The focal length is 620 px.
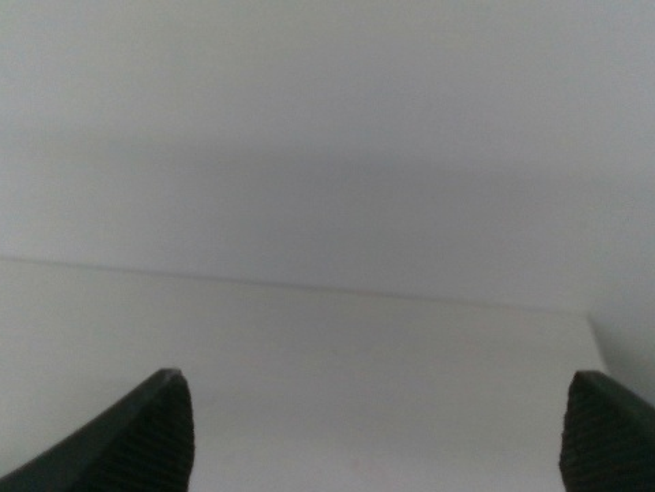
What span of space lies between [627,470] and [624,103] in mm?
516

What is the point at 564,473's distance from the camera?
119 mm

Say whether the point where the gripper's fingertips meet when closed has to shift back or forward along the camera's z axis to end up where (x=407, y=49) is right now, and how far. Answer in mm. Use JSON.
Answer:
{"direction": "forward", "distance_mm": 417}

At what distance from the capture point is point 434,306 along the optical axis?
656 millimetres

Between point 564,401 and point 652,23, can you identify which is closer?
point 652,23

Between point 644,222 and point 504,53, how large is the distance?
21.9cm

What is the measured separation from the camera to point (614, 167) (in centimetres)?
56.8

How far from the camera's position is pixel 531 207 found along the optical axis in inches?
23.54

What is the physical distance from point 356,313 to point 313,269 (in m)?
0.07

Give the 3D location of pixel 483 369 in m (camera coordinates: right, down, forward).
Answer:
(0.148, 0.117, 0.582)

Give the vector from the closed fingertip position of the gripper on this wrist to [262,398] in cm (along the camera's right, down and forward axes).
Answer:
(-6.7, 10.2, 42.6)

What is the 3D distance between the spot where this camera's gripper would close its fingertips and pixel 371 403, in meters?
0.44

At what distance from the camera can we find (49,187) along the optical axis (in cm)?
65.4

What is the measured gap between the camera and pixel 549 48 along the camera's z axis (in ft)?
1.71

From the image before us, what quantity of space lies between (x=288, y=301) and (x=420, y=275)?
0.14 metres

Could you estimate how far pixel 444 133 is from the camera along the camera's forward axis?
0.57 meters

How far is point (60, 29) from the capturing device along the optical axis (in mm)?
563

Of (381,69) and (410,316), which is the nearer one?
(381,69)

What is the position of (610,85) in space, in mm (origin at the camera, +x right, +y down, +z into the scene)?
(245, -139, 531)

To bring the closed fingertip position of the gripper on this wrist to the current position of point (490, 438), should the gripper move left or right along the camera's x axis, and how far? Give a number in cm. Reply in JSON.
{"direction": "right", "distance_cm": 12.7}

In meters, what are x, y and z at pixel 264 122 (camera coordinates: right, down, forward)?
(-0.060, -0.117, 0.586)

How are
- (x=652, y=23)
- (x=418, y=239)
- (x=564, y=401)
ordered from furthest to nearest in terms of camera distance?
(x=418, y=239)
(x=564, y=401)
(x=652, y=23)

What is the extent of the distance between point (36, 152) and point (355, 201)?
32.7 cm

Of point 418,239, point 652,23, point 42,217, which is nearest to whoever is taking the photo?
point 652,23

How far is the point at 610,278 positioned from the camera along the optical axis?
2.064 feet

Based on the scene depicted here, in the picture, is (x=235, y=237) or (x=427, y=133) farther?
(x=235, y=237)

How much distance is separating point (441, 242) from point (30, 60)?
43.0 centimetres
